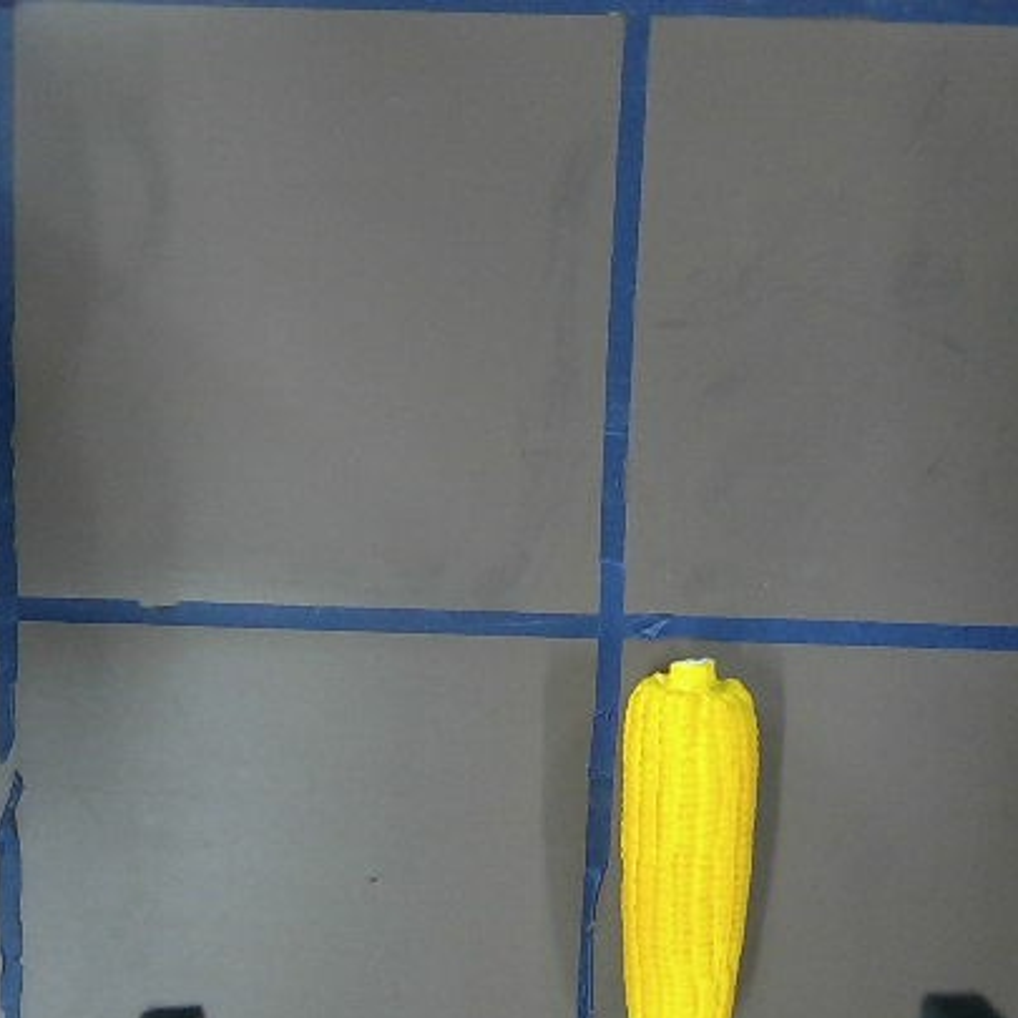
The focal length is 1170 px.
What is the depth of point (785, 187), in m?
0.442
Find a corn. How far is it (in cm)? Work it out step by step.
Location: (692, 747)
Edges: (622, 889), (747, 892)
Size in the image = sqrt((747 - 622)**2 + (892 - 889)**2) = 125 px
True size ~ 4.7 cm
Distance from the camera = focal length * true size / size in the image = 1170 * 4.7 / 125 = 44.0 cm
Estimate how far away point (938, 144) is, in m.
0.439
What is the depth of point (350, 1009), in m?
0.487
